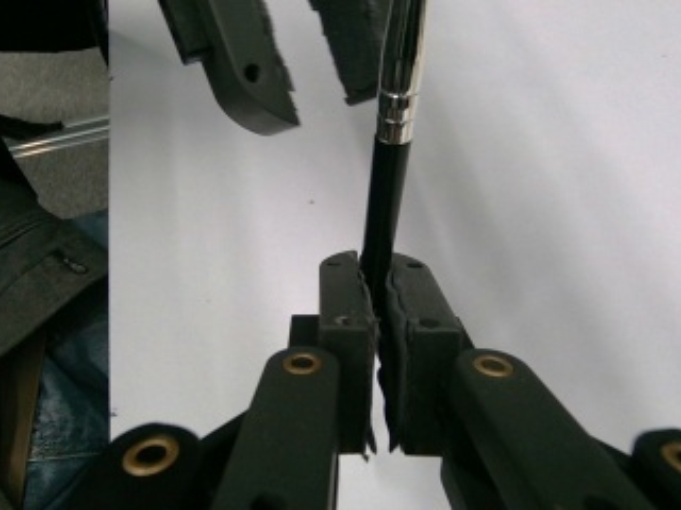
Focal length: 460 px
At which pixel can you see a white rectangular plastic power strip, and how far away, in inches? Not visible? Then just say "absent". absent
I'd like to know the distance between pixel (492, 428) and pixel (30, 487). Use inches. The real-world distance between pixel (492, 428) and pixel (30, 487) is approximately 11.7 inches.
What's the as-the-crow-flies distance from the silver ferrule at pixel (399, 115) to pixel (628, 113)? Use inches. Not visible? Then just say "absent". As the crow flies, the silver ferrule at pixel (399, 115) to pixel (628, 113) is 8.3 inches.
